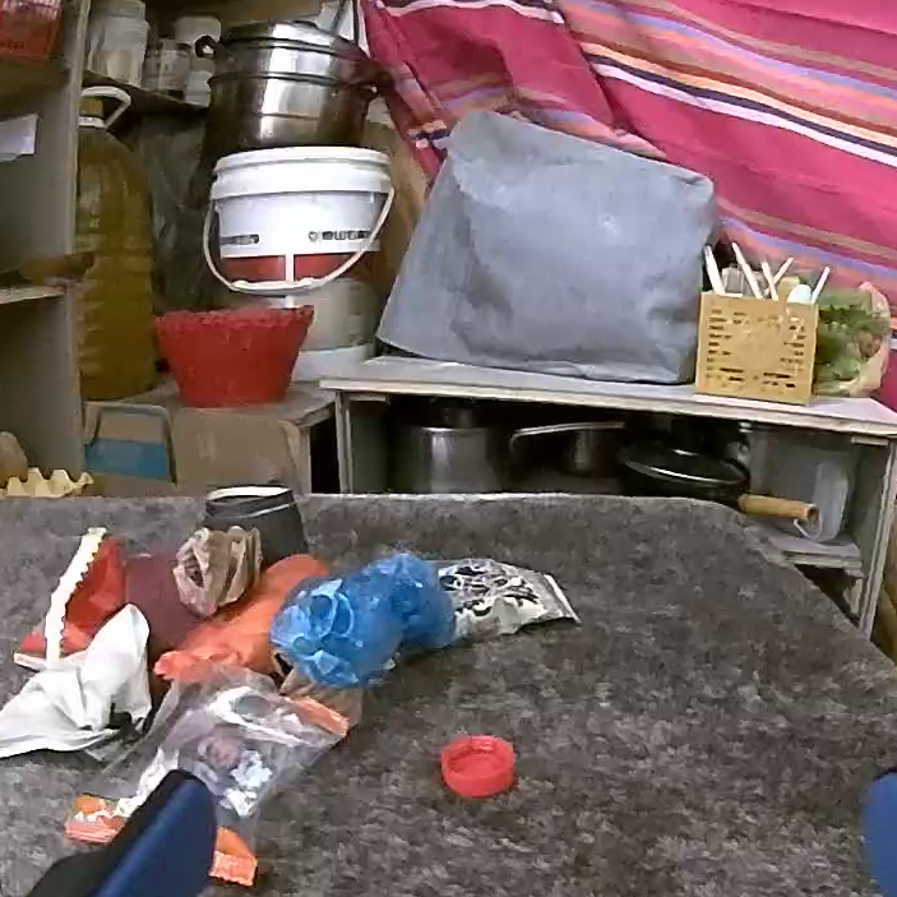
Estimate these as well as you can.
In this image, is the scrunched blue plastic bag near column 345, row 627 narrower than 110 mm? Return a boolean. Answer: True
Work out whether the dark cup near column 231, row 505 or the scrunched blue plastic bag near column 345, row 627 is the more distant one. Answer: dark cup
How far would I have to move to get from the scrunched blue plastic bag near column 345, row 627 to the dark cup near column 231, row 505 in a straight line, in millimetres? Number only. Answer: 178
